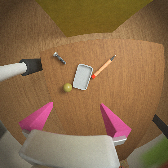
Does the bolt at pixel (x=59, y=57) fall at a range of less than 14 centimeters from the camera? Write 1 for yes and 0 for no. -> 0
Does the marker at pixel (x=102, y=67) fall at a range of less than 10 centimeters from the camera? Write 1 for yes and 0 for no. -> 0
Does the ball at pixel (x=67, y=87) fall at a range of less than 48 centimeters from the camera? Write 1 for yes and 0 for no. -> 1
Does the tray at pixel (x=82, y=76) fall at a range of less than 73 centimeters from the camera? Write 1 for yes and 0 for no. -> 1
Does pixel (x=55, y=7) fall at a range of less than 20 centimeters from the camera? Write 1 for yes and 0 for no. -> 0
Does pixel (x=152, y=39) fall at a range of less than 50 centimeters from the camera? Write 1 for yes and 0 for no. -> 0
